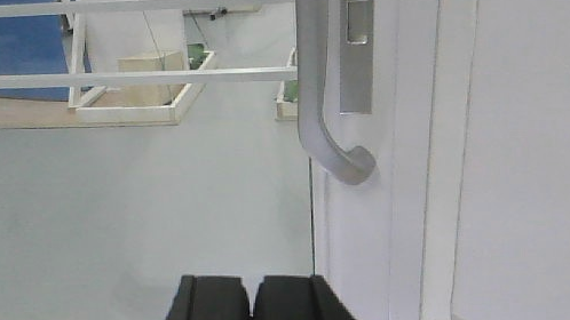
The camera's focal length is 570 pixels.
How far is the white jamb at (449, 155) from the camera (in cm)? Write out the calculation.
Real span ≈ 3.2 cm
Edge pixels: (428, 154), (463, 156)
Span in pixels = √((463 − 428)² + (156 − 154)²) = 35 px
Depth = focal length × real span ÷ span in pixels = 570 × 3.2 ÷ 35 = 52.1 cm
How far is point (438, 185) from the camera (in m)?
0.531
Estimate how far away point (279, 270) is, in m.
0.615
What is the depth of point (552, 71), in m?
0.479
